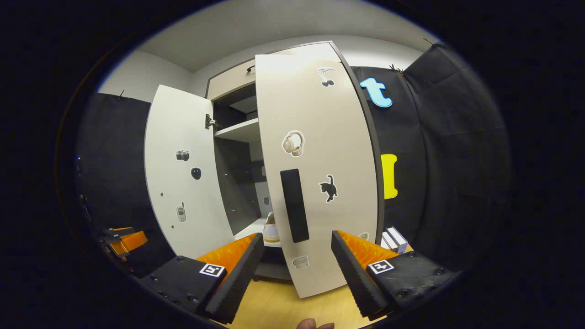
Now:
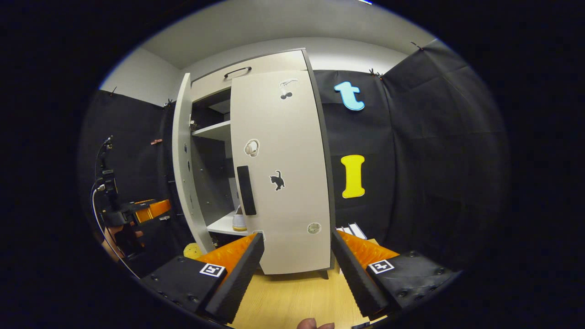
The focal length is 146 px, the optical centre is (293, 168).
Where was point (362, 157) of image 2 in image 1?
[395, 157]
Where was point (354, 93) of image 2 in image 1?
[381, 89]
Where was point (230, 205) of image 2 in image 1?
[256, 213]
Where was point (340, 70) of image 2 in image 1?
[362, 66]
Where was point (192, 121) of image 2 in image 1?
[213, 121]
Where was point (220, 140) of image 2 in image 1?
[244, 142]
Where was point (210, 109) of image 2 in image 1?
[232, 109]
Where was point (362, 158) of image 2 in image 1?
[394, 157]
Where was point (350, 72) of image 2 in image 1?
[372, 68]
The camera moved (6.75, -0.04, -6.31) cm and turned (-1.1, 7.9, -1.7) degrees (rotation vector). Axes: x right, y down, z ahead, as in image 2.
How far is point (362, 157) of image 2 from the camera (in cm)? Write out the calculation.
Same point in image 1: (395, 157)
Lens distortion: too large to triangulate
Depth by eye: about 90.9 cm
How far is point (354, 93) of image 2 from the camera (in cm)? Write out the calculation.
Same point in image 1: (381, 89)
Lens distortion: too large to triangulate
Depth by eye: about 87.8 cm
